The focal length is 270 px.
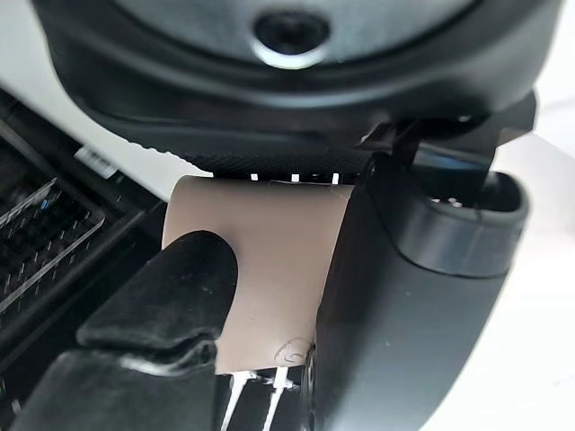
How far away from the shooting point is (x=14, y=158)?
0.344m

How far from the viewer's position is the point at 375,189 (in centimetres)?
6.2

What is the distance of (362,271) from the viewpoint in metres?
0.063

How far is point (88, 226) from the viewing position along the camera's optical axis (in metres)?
0.337

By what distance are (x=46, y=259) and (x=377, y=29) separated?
43.2cm

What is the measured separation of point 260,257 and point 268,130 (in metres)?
0.047

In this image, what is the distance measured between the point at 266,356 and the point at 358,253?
6.0cm

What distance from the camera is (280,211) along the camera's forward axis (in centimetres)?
9.5

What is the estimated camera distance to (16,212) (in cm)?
34.6

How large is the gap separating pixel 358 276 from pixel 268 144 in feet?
0.124

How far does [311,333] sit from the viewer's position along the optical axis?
0.317 ft

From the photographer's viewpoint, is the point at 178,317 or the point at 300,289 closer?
the point at 178,317

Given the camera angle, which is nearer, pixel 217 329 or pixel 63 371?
pixel 63 371

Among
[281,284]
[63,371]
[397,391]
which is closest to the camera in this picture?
[63,371]

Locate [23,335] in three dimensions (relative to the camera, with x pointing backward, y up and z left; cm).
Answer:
(-29.3, -12.0, 30.5)

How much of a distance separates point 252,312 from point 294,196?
0.142 feet

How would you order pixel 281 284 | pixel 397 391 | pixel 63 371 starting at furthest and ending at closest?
pixel 281 284 > pixel 397 391 > pixel 63 371

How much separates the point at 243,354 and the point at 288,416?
0.109 ft

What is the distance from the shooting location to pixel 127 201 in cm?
34.5

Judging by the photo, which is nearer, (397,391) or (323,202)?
(397,391)

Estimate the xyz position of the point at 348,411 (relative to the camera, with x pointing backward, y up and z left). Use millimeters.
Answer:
(-75, -51, -13)

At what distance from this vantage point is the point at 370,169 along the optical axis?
6.8 centimetres

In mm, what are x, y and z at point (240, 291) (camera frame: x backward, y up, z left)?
(-92, -22, 21)
